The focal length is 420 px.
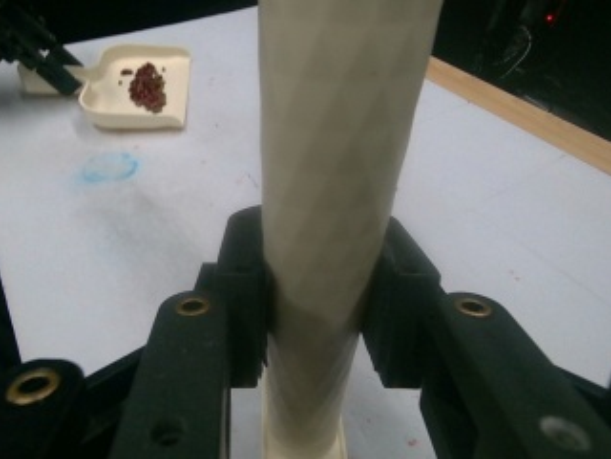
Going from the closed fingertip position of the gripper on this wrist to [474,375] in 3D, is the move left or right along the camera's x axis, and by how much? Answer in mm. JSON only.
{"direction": "right", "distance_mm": 23}

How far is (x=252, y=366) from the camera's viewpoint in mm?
83

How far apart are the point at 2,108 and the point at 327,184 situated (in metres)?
0.50

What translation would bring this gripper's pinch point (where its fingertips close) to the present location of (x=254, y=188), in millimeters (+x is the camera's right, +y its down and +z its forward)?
(-45, -44, 247)

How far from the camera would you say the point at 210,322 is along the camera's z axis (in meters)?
0.07

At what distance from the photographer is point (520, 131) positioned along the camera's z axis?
452 mm

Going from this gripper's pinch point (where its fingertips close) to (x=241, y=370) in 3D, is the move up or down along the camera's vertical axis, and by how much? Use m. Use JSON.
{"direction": "down", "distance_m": 0.020}

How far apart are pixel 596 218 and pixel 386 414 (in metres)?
0.26

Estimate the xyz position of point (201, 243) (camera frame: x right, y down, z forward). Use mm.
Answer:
(-79, 11, 310)

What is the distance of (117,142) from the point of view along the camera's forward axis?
39.4 cm

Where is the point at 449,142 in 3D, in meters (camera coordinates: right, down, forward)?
(0.144, -0.088, 0.429)

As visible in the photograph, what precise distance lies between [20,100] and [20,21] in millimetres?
80

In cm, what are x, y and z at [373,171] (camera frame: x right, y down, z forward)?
(1.1, -1.0, 7.0)

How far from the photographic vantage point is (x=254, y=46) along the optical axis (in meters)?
0.57

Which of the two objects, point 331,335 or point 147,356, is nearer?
point 147,356

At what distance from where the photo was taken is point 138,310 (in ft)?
0.87

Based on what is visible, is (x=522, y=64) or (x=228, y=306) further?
(x=522, y=64)

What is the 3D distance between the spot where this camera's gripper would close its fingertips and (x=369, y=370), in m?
0.16

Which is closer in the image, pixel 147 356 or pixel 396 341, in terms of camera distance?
pixel 147 356

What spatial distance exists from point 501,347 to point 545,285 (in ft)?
0.93

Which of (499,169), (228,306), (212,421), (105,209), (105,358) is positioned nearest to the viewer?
(212,421)

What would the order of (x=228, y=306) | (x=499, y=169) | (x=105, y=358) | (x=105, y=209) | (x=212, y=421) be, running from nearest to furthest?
(x=212, y=421) → (x=228, y=306) → (x=105, y=358) → (x=105, y=209) → (x=499, y=169)

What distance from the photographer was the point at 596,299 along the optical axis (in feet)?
0.99

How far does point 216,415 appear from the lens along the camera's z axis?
50 millimetres

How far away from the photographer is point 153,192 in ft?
1.14

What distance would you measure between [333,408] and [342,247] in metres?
0.06

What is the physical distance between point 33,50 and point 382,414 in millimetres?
448
